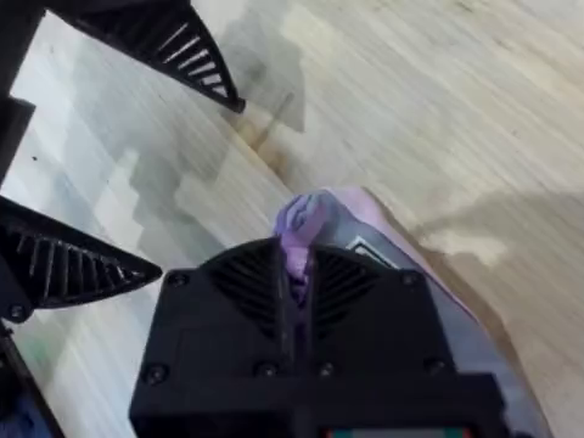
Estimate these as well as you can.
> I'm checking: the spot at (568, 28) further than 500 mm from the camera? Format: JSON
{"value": false}
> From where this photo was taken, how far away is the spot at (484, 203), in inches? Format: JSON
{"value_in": 9.5}
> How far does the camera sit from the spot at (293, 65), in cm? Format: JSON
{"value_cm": 28.9}
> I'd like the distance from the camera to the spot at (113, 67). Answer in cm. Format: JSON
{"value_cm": 35.7}
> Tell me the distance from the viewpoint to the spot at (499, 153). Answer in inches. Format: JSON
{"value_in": 9.4}
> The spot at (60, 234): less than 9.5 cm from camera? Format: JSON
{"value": false}
